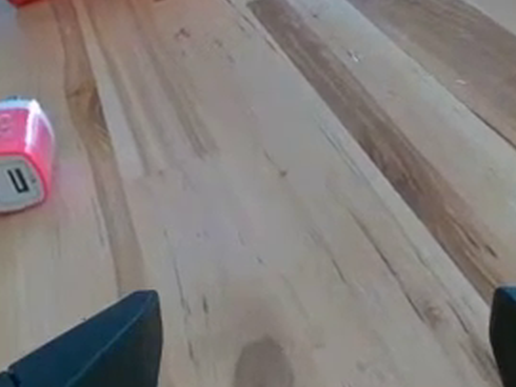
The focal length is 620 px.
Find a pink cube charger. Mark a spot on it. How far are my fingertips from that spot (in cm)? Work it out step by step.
Where the fingertips would meet: at (341, 310), depth ~ 10.9 cm
Pink cube charger: at (8, 149), depth ~ 22.4 cm
Forward = object depth - fingertip depth = 22.4 - 10.9 = 11.5 cm
Right of the fingertips ~ -11.0 cm
Down from the fingertips ~ -3.9 cm
Straight-line distance = sqrt(forward**2 + right**2 + down**2) = sqrt(11.5**2 + (-11.0)**2 + (-3.9)**2) = 16.4 cm
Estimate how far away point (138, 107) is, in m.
0.28
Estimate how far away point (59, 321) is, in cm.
19.8
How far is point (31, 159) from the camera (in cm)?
22.8
